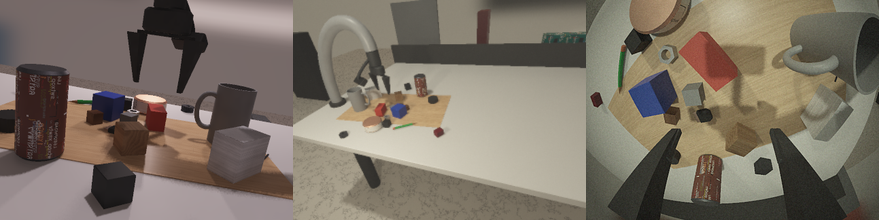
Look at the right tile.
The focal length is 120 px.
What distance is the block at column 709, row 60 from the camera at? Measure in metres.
~0.124 metres
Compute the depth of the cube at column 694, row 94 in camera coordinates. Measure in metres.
~0.165 metres
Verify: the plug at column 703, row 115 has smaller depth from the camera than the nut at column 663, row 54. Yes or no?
no
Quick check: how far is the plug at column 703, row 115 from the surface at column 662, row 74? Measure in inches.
~3.8 inches
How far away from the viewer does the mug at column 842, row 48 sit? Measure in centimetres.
~5.3 centimetres
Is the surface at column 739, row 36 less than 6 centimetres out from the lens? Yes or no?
no
